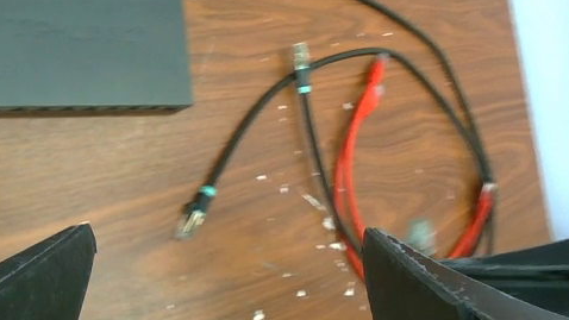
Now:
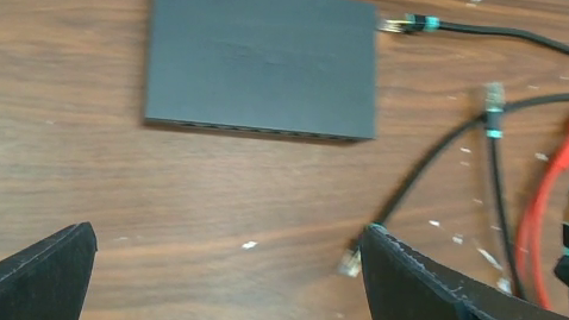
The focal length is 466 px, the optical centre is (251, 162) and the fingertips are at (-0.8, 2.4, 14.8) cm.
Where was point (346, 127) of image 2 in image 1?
[166, 97]
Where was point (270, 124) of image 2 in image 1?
[85, 100]
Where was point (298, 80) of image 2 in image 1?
[108, 53]
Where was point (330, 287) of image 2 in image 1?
[170, 252]
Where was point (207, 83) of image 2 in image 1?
[5, 64]
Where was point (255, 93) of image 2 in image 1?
[62, 70]
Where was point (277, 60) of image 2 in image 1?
[83, 34]
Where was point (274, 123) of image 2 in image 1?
[89, 99]
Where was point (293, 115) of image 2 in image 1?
[108, 90]
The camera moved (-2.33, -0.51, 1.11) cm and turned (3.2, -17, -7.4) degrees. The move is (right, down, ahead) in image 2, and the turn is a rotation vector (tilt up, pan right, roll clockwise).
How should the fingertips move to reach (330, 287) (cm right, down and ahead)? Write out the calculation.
Same point in image 1: (170, 252)
Lens distortion: small
Without the rotation = (170, 252) rotated by (-3.2, 17, 7.4) degrees = (296, 276)
Disparity in x = 296 - 330 = -34 px
Pixels from centre = 296 - 251 = 45 px
Depth = (focal length * move right - pixels from centre * move ahead) / disparity = (466 * (-2.33) - 45 * 1.11) / (-34) = (-1085.78 - 49.95) / (-34) = -1135.73 / (-34) = 33.4 cm
Right of the camera = (x - centre x) * depth / focal length = (330 - 251) * 33.4 / 466 = 5.7 cm
Down from the camera = (y - centre y) * depth / focal length = (287 - 162) * 33.4 / 466 = 9.0 cm
Offset = (right, down, depth) - fingertips = (5.7, 9.0, 33.4) - (-0.8, 2.4, 14.8) = (6.5, 6.6, 18.6) cm
Between the fingers? no
